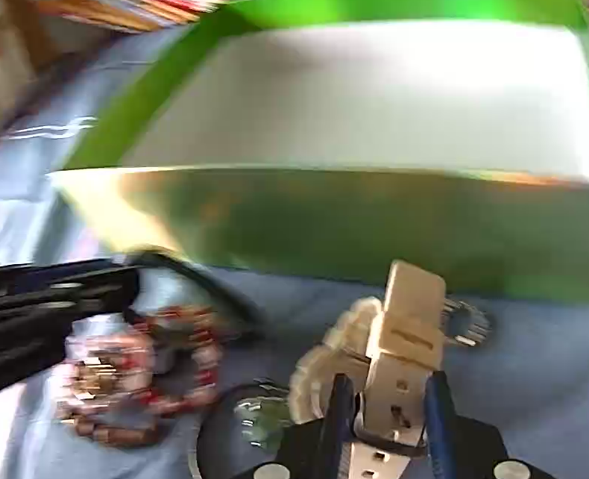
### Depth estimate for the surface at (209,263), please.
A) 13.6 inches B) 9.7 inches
B

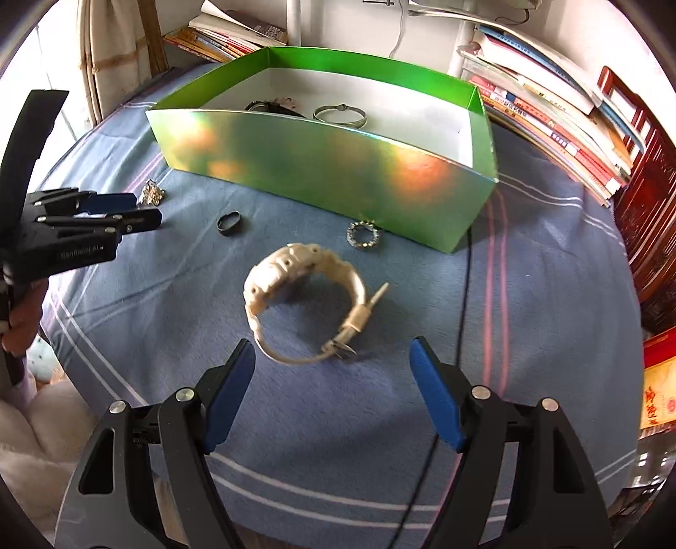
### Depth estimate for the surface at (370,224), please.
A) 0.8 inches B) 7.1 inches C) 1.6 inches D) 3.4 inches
B

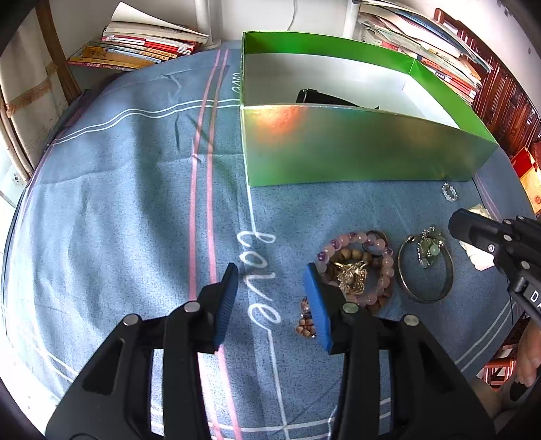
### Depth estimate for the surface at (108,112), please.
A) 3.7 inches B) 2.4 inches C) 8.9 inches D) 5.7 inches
C

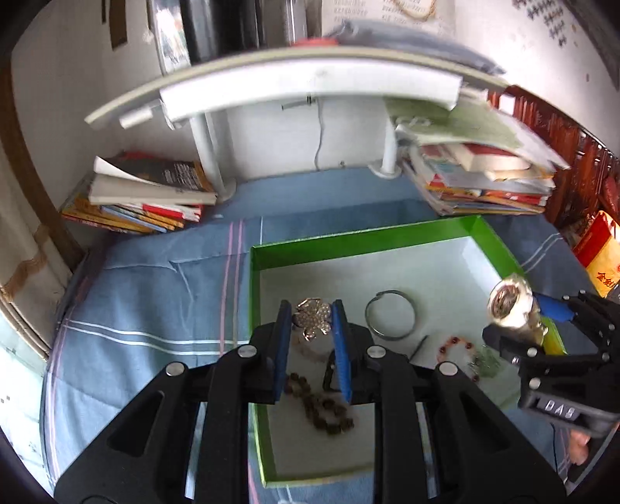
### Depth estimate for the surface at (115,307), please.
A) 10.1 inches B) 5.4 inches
A

